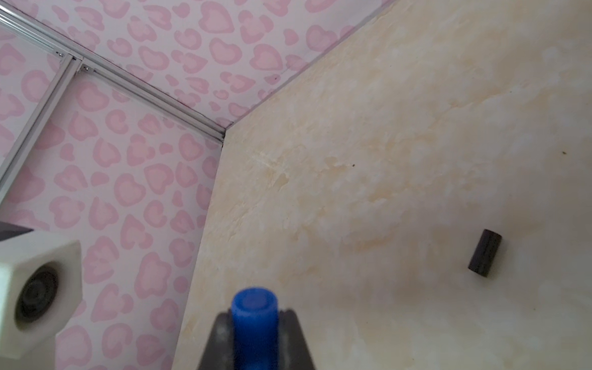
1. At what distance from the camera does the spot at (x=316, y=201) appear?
The depth is 0.500 m.
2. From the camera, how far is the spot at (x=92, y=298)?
I'd say 0.654 m.
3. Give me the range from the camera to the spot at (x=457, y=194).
Around 0.349 m.
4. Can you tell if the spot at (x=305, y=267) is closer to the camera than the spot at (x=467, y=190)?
no
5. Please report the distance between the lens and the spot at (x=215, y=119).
0.894 m, roughly.
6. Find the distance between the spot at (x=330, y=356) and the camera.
Around 0.395 m.
